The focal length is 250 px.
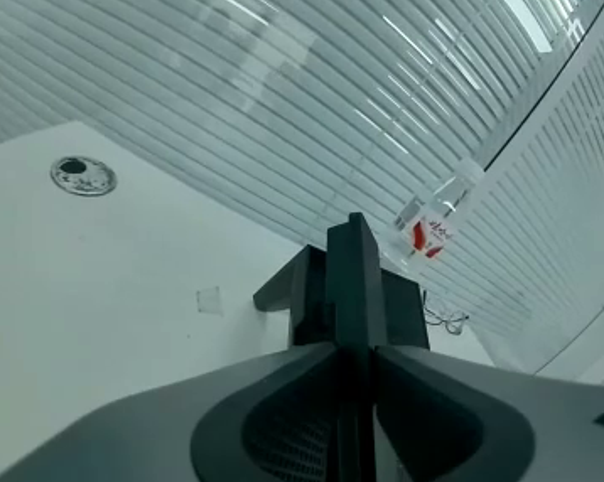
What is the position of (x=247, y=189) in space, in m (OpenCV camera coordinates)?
(-0.080, -0.074, 0.366)

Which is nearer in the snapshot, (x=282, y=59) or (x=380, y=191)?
(x=282, y=59)

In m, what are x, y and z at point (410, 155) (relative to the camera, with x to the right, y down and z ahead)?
(0.161, -0.129, 0.344)

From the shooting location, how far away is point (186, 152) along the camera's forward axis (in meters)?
0.336

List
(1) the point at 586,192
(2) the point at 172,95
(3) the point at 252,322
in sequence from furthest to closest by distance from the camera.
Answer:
(1) the point at 586,192 → (2) the point at 172,95 → (3) the point at 252,322

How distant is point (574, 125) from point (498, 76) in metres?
0.215

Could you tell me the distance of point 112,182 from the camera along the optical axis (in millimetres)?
265

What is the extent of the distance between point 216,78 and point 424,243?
0.328 meters

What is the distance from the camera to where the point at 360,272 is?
112 mm

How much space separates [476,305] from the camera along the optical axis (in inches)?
19.31

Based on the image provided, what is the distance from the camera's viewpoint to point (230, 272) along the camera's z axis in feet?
0.933

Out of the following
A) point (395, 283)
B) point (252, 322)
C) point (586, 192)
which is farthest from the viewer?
point (586, 192)

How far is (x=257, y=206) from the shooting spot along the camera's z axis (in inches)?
14.93

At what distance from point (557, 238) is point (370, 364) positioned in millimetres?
637

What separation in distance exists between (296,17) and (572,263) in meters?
0.831

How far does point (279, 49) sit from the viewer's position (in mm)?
270

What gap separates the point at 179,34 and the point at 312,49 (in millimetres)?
172

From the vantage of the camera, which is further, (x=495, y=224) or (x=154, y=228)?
(x=495, y=224)

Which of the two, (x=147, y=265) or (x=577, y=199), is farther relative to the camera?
(x=577, y=199)

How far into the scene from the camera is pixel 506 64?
0.829 feet

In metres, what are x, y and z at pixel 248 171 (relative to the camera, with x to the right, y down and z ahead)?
(-0.076, -0.098, 0.354)

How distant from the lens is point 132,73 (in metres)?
0.281

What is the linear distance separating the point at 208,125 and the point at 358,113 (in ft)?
0.665
